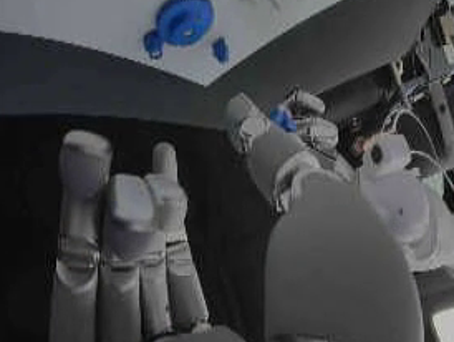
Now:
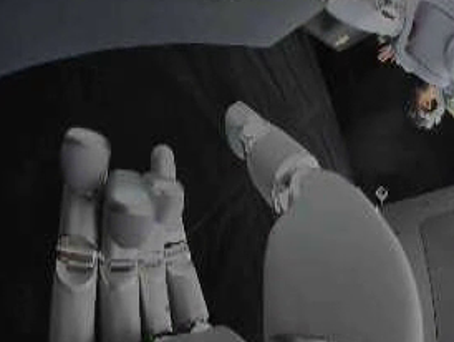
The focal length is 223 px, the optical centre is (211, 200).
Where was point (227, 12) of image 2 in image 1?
[193, 98]
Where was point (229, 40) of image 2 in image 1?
[196, 123]
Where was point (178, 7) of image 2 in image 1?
[136, 87]
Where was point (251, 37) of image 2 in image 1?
[219, 123]
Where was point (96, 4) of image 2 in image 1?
[45, 71]
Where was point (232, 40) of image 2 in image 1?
[199, 124]
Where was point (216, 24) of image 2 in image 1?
[180, 107]
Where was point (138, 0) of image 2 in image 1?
[91, 75]
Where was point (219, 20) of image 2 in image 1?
[184, 104]
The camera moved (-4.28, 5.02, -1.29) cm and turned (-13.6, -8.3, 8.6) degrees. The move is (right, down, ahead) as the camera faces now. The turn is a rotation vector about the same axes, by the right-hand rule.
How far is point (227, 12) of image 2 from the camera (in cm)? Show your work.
Same point in image 1: (193, 98)
Lens distortion: too large to triangulate
Estimated depth ≈ 39.8 cm
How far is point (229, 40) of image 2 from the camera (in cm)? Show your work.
Same point in image 1: (196, 123)
Lens distortion: too large to triangulate
Estimated depth ≈ 54.6 cm
